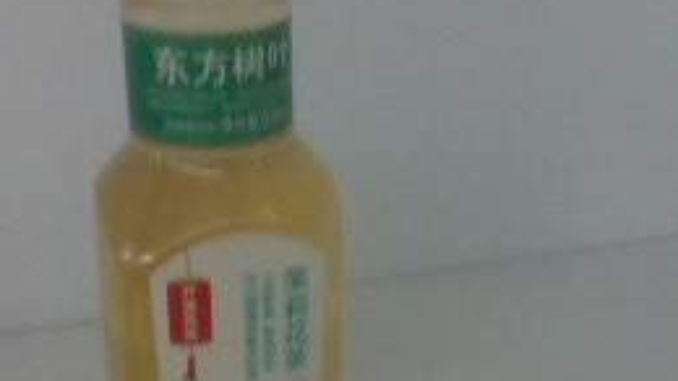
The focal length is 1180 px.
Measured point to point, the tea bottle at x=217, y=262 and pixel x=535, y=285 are 11.6 inches apart.
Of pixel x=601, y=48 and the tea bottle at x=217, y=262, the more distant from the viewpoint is pixel x=601, y=48.
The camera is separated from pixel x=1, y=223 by 18.8 inches.
